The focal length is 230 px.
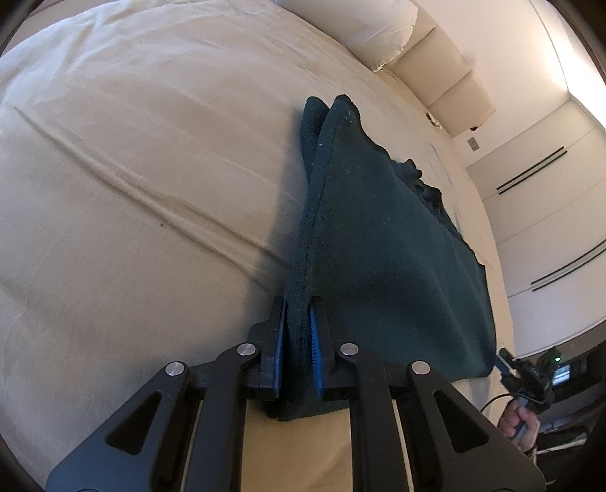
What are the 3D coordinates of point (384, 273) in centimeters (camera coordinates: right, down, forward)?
(6.8, 2.2, 17.2)

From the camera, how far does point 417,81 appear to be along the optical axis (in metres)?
1.372

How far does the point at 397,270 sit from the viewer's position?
18.0cm

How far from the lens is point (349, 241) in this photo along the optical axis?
0.516 ft

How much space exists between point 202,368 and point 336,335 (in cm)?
5.1

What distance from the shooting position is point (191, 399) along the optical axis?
57 mm

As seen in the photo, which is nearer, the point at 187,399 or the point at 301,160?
the point at 187,399

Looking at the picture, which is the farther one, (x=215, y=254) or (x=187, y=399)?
(x=215, y=254)

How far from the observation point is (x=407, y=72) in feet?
4.333

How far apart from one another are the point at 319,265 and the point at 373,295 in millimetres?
53

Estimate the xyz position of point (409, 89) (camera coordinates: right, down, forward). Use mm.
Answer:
(895, -1226, 1405)

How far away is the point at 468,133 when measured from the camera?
6.081 feet

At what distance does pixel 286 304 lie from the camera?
4.30 inches

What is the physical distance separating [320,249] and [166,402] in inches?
4.46

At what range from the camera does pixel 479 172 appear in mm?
2100

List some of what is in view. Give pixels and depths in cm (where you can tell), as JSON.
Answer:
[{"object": "bed sheet", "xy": [132, 151]}, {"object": "dark teal cloth", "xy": [383, 257], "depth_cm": 17.5}]

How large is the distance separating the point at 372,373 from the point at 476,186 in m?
3.028

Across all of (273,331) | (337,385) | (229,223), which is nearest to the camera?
(337,385)
